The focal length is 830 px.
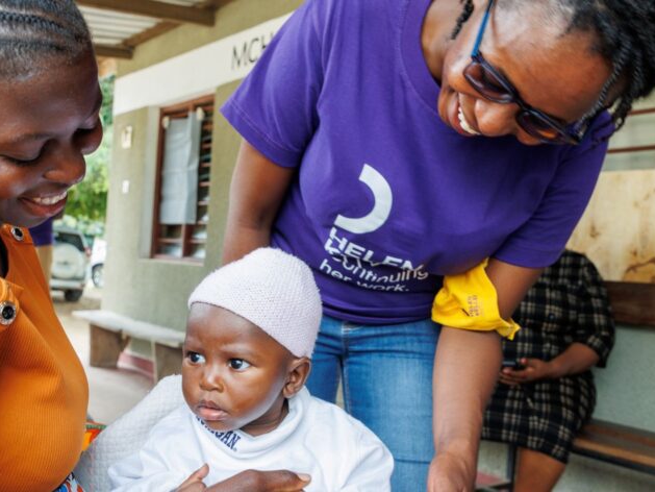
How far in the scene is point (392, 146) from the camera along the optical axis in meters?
1.78

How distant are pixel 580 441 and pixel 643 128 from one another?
1.61m

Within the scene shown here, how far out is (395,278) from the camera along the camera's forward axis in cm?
195

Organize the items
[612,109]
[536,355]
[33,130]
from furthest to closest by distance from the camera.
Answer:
[536,355] > [612,109] > [33,130]

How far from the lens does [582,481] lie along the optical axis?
428 centimetres

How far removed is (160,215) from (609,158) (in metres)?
5.28

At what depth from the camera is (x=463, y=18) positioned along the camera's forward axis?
61.9 inches

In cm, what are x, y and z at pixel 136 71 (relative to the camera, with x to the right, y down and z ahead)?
(-206, -189, 885)

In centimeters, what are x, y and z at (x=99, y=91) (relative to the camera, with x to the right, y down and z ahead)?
(-33, -22, 116)

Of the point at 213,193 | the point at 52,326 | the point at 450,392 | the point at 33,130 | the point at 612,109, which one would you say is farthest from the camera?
the point at 213,193

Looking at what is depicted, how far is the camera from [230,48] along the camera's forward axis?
278 inches

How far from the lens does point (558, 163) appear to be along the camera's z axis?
1859 millimetres

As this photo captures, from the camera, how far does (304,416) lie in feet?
6.06

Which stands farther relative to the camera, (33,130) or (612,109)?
(612,109)

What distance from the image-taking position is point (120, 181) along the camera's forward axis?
9272 mm

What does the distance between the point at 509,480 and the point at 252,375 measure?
259 centimetres

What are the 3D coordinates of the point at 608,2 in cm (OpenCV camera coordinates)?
(45, -39, 136)

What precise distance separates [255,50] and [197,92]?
118 centimetres

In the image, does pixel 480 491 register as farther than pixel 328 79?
Yes

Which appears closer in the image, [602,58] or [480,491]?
[602,58]

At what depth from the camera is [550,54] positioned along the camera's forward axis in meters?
1.39

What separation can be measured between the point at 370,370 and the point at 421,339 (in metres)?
0.15

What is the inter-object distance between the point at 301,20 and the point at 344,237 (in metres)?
0.49
